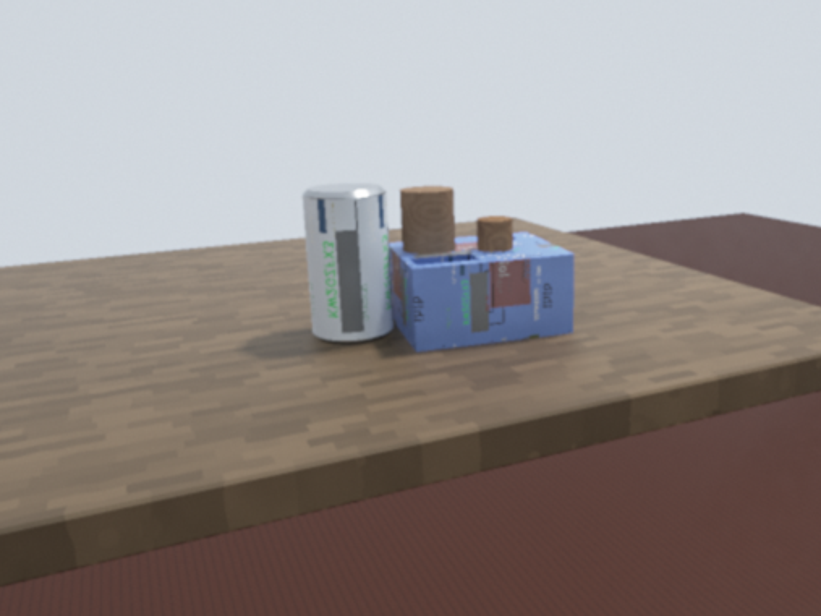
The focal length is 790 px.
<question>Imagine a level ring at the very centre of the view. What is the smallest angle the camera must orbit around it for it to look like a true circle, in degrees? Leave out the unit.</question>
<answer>75</answer>
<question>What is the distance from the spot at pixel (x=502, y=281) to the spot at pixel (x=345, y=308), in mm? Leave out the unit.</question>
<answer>125</answer>
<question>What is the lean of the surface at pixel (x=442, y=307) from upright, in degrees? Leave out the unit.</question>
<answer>0</answer>
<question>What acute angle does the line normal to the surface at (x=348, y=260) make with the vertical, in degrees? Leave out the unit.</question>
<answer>90</answer>
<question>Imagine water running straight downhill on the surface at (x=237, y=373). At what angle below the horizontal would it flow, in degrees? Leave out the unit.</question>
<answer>0</answer>
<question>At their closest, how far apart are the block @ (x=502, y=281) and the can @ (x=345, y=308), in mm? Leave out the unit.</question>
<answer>5</answer>
